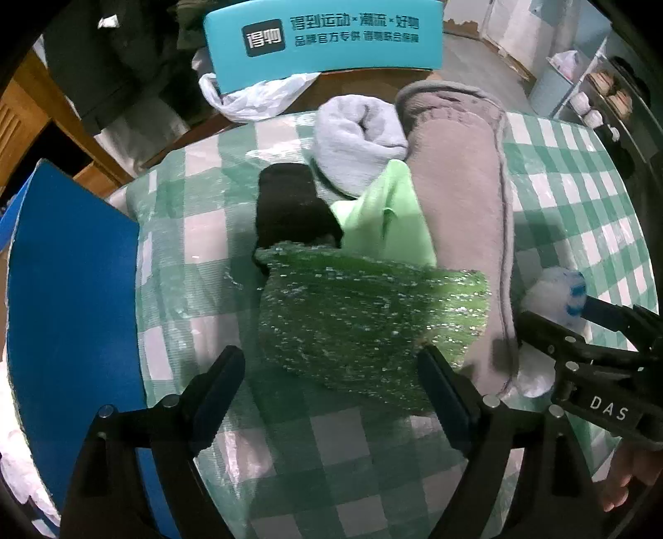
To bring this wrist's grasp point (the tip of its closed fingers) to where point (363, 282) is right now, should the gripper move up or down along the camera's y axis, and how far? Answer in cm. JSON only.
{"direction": "up", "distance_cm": 3.4}

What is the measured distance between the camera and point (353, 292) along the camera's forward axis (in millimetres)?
99

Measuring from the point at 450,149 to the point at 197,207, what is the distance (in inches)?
6.19

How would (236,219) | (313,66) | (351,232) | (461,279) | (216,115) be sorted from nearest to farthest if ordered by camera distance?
(461,279) → (351,232) → (236,219) → (313,66) → (216,115)

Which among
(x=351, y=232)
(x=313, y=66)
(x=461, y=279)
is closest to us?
(x=461, y=279)

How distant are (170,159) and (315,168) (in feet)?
0.38

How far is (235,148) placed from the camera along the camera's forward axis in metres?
0.16

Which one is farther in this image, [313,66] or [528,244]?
[313,66]

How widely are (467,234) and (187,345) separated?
0.16m

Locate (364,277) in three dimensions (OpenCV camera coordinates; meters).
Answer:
(0.013, -0.001, 0.096)

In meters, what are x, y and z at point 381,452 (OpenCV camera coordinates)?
(0.032, 0.107, 0.127)

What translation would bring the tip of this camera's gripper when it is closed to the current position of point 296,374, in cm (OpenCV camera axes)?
(-1.9, 1.9, 0.5)

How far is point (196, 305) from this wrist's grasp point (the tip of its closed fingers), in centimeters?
8.2

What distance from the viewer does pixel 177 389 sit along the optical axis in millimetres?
125

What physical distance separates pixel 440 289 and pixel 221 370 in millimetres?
91

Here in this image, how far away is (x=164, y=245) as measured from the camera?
0.14 metres

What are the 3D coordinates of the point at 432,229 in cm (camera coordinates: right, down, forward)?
(4.5, -2.2, 10.4)

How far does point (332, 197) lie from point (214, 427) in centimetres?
14.3

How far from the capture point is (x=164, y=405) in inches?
2.46

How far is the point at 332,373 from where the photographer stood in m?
0.12

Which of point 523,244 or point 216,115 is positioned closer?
point 523,244

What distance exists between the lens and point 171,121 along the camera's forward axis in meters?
0.47

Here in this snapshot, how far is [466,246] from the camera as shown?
10.3 centimetres

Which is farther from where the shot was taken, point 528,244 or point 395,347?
point 528,244

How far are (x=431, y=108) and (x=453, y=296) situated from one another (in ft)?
0.35

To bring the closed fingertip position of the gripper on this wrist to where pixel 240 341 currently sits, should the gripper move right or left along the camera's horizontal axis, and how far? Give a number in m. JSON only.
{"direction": "left", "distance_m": 0.051}

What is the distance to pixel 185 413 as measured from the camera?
0.203 ft
